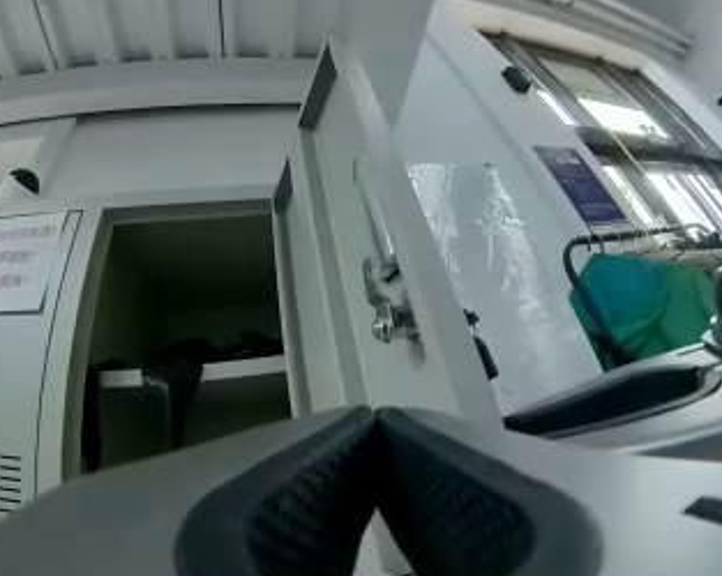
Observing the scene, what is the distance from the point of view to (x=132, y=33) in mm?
963

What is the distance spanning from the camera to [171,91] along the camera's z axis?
3.447 ft

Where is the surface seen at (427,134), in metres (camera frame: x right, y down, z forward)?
(0.274, -0.620, 1.305)

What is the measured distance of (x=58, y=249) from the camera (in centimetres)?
36.6

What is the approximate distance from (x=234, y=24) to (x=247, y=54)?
0.470ft

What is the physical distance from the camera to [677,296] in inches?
25.65

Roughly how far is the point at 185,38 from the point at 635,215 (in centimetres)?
205.9

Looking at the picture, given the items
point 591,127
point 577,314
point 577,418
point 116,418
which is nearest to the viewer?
point 577,418

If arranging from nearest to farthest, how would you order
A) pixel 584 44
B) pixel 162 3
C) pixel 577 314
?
pixel 577 314 < pixel 162 3 < pixel 584 44

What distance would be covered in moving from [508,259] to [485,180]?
19.7cm

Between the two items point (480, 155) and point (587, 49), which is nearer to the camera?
point (480, 155)

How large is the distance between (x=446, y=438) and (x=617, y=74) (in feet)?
18.234

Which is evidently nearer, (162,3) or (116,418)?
(116,418)

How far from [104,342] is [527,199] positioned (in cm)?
132.6

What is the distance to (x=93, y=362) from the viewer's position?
364 mm

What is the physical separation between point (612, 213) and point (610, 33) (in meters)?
4.202

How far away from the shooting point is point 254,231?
50.9cm

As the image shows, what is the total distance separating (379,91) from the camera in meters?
1.199

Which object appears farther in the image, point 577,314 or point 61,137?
point 61,137

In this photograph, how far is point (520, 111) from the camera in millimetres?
1552

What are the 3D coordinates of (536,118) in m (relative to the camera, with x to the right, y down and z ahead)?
(0.918, -0.858, 1.543)

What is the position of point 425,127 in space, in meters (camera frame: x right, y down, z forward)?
(0.270, -0.663, 1.328)

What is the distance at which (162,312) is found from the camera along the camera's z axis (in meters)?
0.684
